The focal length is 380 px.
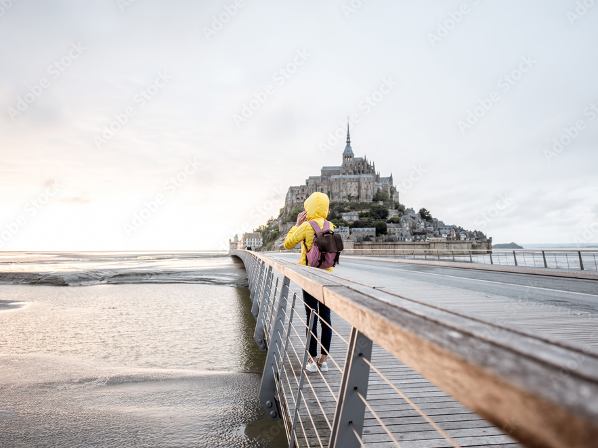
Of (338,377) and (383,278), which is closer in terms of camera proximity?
(338,377)

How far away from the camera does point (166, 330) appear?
7.96 meters

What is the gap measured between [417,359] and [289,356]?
351 cm

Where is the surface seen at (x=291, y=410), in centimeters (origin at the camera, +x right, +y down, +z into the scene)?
(-6, 148, 304)

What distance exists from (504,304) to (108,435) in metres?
5.76

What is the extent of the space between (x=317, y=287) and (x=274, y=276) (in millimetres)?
8585

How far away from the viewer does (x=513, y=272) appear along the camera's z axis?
44.7 feet

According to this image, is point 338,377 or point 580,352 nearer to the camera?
point 580,352

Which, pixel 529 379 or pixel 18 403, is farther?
pixel 18 403

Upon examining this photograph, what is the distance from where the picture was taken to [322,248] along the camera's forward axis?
13.4 ft

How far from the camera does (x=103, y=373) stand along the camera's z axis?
200 inches

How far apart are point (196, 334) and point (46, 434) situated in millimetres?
4287

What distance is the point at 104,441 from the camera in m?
3.19

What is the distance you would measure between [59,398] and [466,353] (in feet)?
15.6

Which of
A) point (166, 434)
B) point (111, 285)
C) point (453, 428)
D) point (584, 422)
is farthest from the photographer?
point (111, 285)

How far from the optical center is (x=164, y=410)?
385cm

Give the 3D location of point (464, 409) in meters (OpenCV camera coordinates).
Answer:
(1.26, 1.41, 2.88)

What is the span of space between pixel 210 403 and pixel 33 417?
5.29ft

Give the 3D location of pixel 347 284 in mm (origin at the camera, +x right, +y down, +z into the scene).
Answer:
(274, 342, 2143)

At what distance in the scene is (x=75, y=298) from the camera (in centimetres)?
1386

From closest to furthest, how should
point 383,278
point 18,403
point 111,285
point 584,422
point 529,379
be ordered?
1. point 584,422
2. point 529,379
3. point 18,403
4. point 383,278
5. point 111,285

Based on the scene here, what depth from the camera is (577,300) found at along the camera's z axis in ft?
23.1

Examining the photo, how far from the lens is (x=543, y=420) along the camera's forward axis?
0.54 metres
